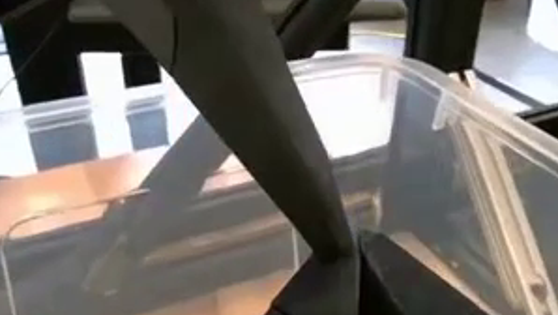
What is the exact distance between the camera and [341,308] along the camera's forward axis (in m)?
0.075

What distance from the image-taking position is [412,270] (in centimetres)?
8.7

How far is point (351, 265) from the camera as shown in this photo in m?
0.089

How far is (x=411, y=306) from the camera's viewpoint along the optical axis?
7.5 cm

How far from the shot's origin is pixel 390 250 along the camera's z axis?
9.6cm
